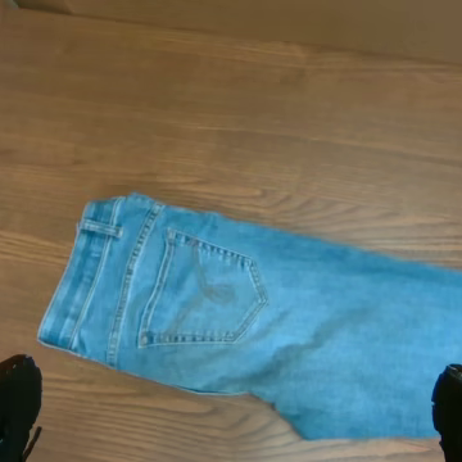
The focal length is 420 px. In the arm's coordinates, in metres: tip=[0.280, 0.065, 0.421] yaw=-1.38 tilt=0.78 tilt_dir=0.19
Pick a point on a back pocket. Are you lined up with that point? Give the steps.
Back pocket: pixel (208, 299)
Where the gripper would land if lowered straight down: (239, 372)
Error right in the picture ≈ -0.039 m
Error up in the picture ≈ 0.085 m
Picture right, in the arm's axes = (cos(yaw), sin(yaw)) = (cos(-1.38), sin(-1.38)) = (0.190, -0.982)
Picture up, in the arm's axes = (-sin(yaw), cos(yaw)) = (0.982, 0.190)
Move = error right * picture right + error up * picture up = -0.039 * (0.190, -0.982) + 0.085 * (0.982, 0.190) = (0.076, 0.054) m
New position = tip + move = (0.280, 0.065) + (0.076, 0.054) = (0.356, 0.119) m
Length of the move = sqrt(0.076^2 + 0.054^2) = 0.093 m
Lined up (within 0.02 m)? 0.093 >= 0.02, so no
